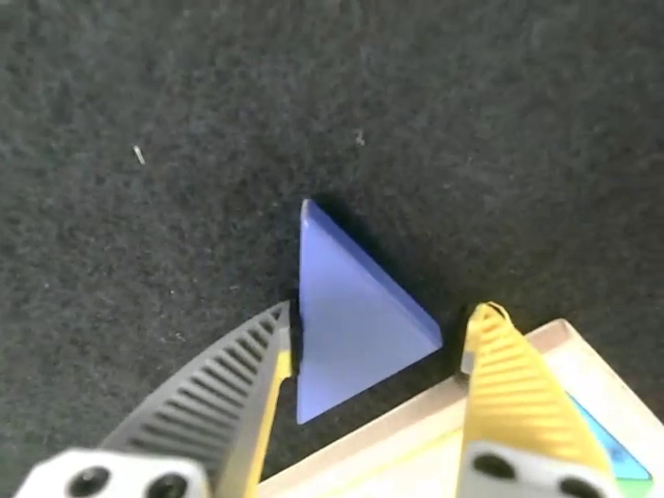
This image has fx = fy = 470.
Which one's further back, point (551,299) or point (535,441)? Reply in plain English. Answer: In this photo, of point (551,299) and point (535,441), the more distant one is point (551,299).
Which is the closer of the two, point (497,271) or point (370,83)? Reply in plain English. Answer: When point (497,271) and point (370,83) are compared by distance to the camera, the closer is point (370,83).
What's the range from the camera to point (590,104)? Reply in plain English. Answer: The depth at point (590,104) is 10.6 centimeters.
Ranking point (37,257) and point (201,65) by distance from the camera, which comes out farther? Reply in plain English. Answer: Comparing point (201,65) and point (37,257), the more distant object is point (37,257).
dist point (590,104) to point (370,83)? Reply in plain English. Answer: The actual distance between point (590,104) and point (370,83) is close to 4.9 centimeters.
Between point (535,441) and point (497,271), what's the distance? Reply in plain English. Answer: The distance of point (535,441) from point (497,271) is about 5.4 centimeters.
